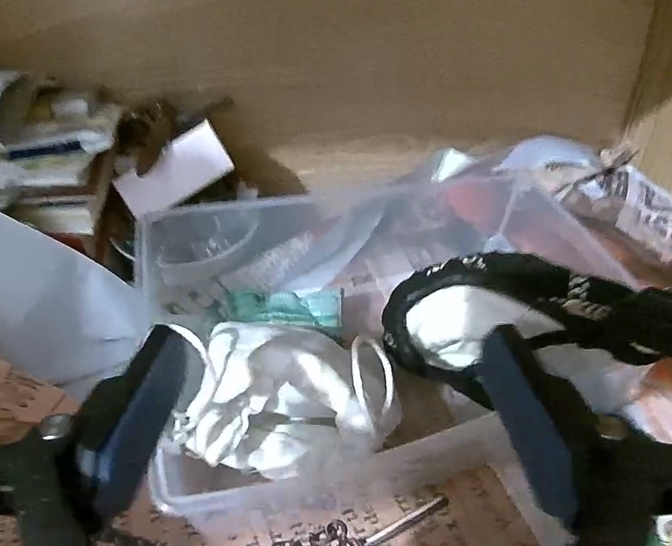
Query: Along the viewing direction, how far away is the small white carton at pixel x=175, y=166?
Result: The camera is 270 mm from the small white carton at pixel x=175, y=166.
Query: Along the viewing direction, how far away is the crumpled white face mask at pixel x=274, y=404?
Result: The camera is 173 mm from the crumpled white face mask at pixel x=274, y=404.
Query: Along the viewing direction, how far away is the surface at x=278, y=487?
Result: The camera is 149 mm from the surface at x=278, y=487.
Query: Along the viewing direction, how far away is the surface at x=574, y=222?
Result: The camera is 267 mm from the surface at x=574, y=222.
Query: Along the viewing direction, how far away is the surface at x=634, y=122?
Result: The camera is 425 mm from the surface at x=634, y=122.
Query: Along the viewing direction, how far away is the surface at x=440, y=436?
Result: The camera is 166 mm from the surface at x=440, y=436.
